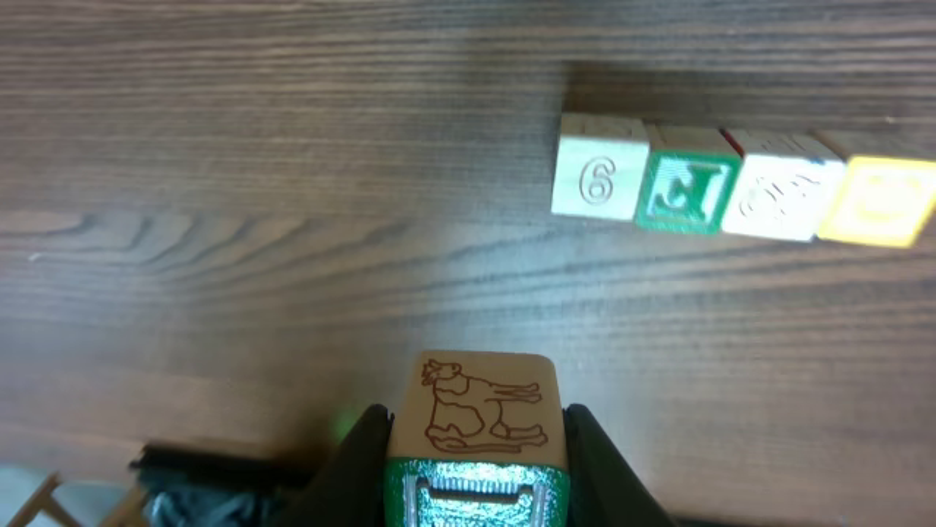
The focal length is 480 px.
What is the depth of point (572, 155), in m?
0.164
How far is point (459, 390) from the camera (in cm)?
8.6
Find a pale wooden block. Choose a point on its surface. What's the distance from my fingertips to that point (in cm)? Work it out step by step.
Where the fingertips would meet: at (465, 432), depth: about 9.5 cm
Pale wooden block: at (791, 176), depth: about 15.4 cm
Ahead = object depth - fingertip depth = 15.4 - 9.5 = 5.9 cm
Right of the fingertips: about 10.6 cm
Down from the fingertips: about -6.3 cm
Distance = sqrt(ahead^2 + right^2 + down^2) = sqrt(5.9^2 + 10.6^2 + (-6.3)^2) = 13.7 cm
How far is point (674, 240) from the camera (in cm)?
20.6
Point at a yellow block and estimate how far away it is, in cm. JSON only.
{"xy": [882, 210], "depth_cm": 15.5}
